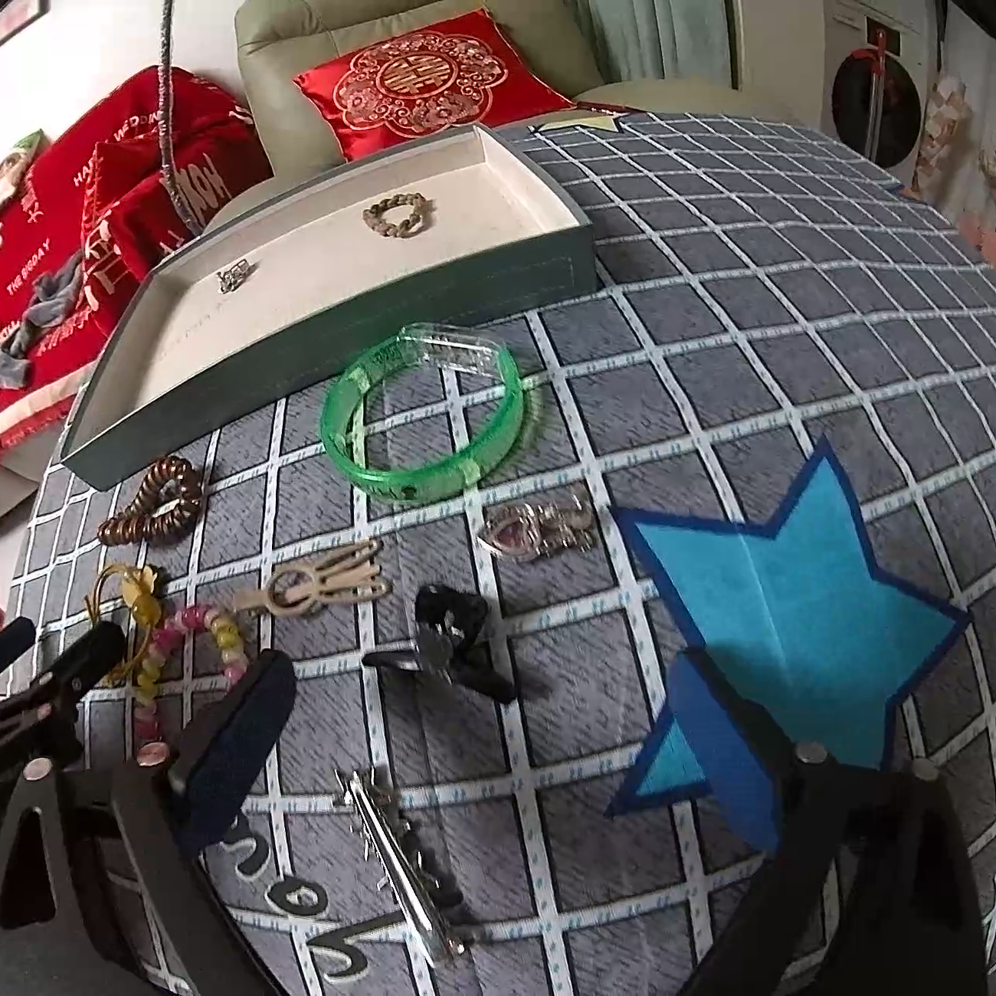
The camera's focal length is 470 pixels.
Question: Seen from the camera, in which direction would pushing the heart pendant sideways first bring it nearer to the blue star: right or left?
Answer: right

Question: Suppose scene points in front of the lens get negative z values. Which object's z is the minimum of the two, the silver clip at x=400, y=865 or the beige clip at x=316, y=587?
Answer: the beige clip

Question: Drag the blue star horizontally toward the nearest side edge of the frame. Which of its sides is at the front, right or left?
Answer: right

Question: Claim one: the heart pendant sits left of the beige clip at x=316, y=587. Claim two: the heart pendant sits right of the beige clip at x=316, y=587. Which claim is false, the second claim or the first claim?
Answer: the first claim

Question: If an object at the centre and the beige clip at x=316, y=587 were listed from right to left, would the beige clip at x=316, y=587 be listed after or before the centre object?
Answer: after

